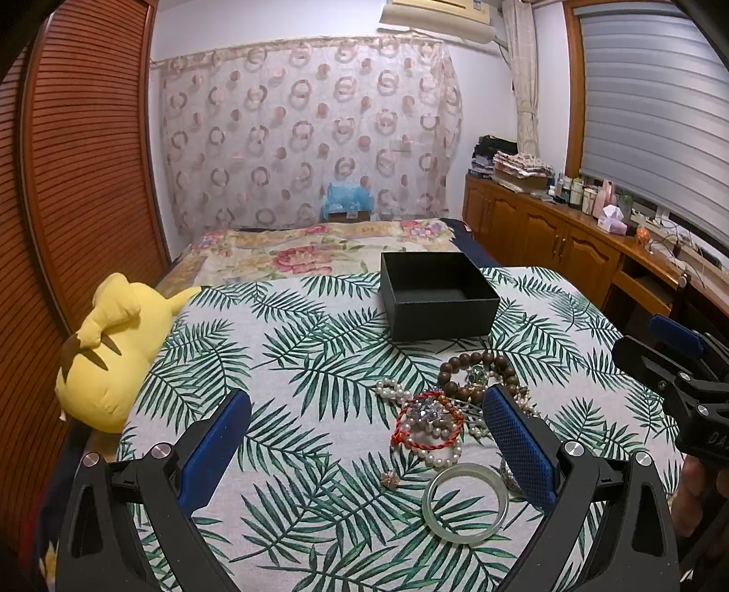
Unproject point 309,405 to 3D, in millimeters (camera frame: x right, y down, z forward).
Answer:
(-53, 105, 260)

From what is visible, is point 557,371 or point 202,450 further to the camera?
point 557,371

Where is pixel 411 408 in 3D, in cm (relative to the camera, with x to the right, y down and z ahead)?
(4.3, 10.2, 24.5)

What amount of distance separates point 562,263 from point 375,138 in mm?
1539

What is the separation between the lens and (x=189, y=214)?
1929 millimetres

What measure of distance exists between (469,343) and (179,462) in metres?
0.33

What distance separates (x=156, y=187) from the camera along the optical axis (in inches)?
68.57

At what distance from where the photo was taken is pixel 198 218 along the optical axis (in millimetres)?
1963

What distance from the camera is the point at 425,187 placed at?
213.9 centimetres

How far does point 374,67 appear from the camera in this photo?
162.3cm

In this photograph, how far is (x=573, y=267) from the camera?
1.19 meters

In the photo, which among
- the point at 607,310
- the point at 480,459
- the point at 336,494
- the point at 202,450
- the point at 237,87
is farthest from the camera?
the point at 237,87

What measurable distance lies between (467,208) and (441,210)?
0.815 feet

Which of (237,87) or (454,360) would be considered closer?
(454,360)

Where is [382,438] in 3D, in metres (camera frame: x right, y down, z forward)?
(0.016, 0.124, 0.230)

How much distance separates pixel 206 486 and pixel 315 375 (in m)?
0.23

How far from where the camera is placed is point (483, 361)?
0.30 m

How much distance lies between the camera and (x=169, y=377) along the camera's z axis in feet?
0.90

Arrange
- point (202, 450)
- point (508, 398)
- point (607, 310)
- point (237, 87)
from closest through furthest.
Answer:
point (202, 450) → point (508, 398) → point (607, 310) → point (237, 87)

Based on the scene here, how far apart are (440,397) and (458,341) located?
115mm

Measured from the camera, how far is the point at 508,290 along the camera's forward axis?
1.428ft

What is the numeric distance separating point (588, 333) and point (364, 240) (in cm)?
113.6

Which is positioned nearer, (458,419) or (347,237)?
(458,419)
